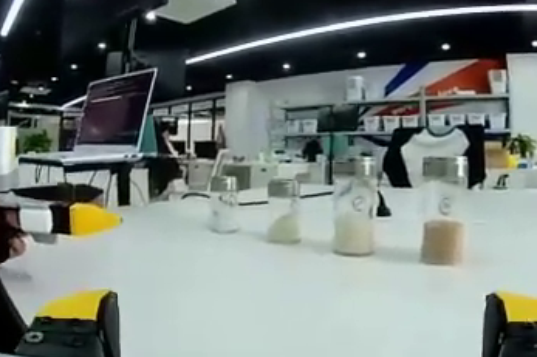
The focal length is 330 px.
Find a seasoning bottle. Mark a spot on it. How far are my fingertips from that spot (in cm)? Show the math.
Where the fingertips would meet: at (328, 284), depth ≈ 12.8 cm
Seasoning bottle: at (355, 175), depth ≈ 38.1 cm
Forward = object depth − fingertip depth = 38.1 − 12.8 = 25.3 cm
Right of the fingertips ≈ 5.2 cm
Down from the fingertips ≈ -2.7 cm
Total distance = √(forward² + right² + down²) = √(25.3² + 5.2² + (-2.7)²) = 26.0 cm
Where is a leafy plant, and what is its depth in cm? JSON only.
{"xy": [523, 144], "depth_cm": 256.0}
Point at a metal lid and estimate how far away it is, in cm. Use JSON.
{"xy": [437, 167], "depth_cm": 33.7}
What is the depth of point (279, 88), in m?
5.894
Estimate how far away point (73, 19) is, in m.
0.852
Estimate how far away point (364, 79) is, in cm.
557.4
